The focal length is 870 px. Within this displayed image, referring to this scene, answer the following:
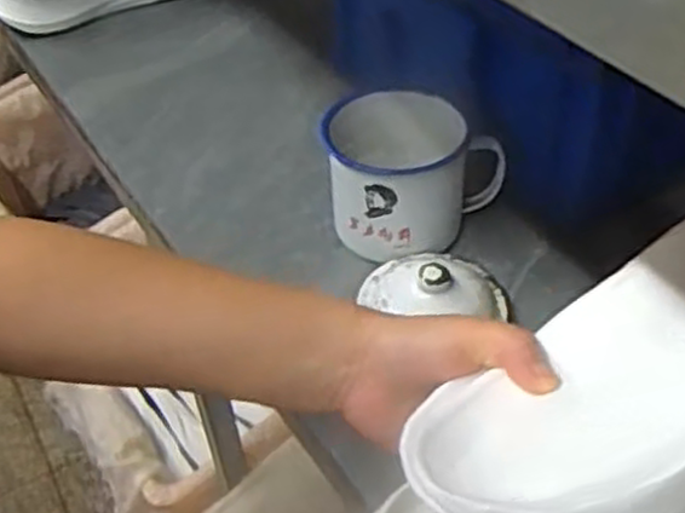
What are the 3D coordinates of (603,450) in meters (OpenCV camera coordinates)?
(0.103, 0.077, 0.342)

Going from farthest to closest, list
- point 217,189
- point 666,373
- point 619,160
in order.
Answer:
1. point 217,189
2. point 619,160
3. point 666,373

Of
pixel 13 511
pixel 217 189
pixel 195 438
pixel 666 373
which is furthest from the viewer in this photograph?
pixel 13 511

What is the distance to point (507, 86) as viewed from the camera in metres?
0.631

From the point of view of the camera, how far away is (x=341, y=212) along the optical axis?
25.14 inches

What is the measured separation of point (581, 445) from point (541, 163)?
33.9 cm

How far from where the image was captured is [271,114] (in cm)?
79.7

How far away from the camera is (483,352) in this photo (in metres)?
0.412

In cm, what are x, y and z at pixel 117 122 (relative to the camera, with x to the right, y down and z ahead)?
(-20.8, -12.4, 81.1)

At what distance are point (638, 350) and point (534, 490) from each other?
84mm

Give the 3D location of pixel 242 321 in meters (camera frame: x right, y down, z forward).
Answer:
(-0.049, 0.032, 0.432)

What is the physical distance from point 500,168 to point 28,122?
1.246 metres

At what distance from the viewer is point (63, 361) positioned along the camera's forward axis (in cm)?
41.8

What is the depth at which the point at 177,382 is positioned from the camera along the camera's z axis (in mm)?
432

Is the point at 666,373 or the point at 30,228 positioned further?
the point at 30,228

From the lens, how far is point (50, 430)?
1718 mm

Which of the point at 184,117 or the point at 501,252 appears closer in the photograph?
the point at 501,252

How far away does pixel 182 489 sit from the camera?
40.87 inches

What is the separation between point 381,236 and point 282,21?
41.0cm

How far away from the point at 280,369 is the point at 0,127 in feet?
4.589

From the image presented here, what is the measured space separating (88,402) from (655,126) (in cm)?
85.1

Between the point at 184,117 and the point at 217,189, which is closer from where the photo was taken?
the point at 217,189

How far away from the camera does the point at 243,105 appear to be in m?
0.813
